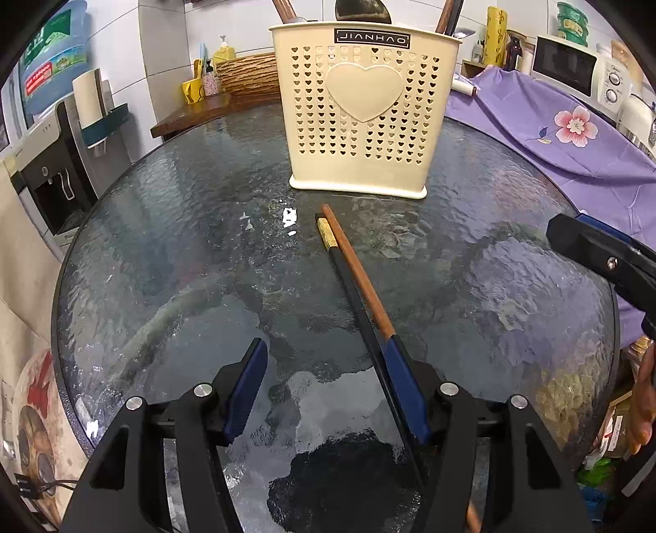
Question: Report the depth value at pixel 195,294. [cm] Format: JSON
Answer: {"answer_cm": 15.5}

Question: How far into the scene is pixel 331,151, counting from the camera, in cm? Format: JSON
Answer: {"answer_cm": 19.8}

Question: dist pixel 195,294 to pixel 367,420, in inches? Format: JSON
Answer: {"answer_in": 5.2}

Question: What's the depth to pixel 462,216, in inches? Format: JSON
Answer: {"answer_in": 8.2}

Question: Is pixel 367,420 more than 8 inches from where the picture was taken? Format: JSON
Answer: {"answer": false}

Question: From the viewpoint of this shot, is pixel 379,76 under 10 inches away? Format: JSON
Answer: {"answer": true}

